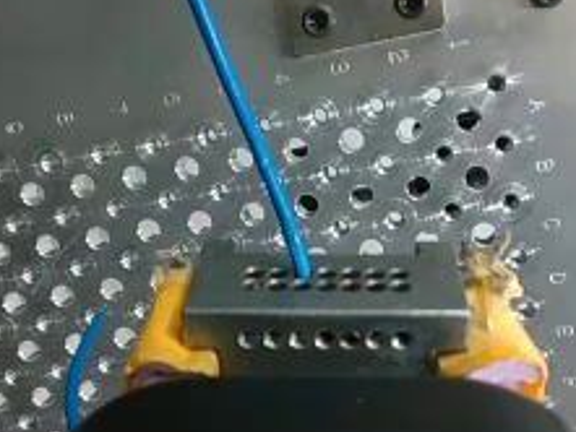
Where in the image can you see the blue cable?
[230, 87]

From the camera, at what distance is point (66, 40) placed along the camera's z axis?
0.28 meters

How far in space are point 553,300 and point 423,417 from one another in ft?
0.67

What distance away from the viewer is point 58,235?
0.30 meters

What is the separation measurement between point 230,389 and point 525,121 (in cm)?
19.8

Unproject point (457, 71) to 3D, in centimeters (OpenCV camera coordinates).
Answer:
(5.6, -4.8, 26.0)

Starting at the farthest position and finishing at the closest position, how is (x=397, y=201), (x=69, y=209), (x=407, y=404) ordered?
(x=69, y=209) → (x=397, y=201) → (x=407, y=404)

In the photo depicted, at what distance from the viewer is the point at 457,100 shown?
0.859 feet

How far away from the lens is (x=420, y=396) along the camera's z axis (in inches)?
3.40

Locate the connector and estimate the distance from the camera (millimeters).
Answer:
[321, 308], 116 millimeters

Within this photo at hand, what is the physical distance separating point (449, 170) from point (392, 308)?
160mm

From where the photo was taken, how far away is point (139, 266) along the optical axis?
0.30 metres

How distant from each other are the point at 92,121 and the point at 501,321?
20.2 cm

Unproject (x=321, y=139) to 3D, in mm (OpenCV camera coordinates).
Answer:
(12, -27, 273)

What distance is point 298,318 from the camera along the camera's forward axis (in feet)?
0.38

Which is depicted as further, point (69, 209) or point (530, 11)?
point (69, 209)

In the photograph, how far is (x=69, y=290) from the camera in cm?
30.3

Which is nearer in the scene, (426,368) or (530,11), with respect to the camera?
(426,368)

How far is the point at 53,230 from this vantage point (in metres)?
0.30
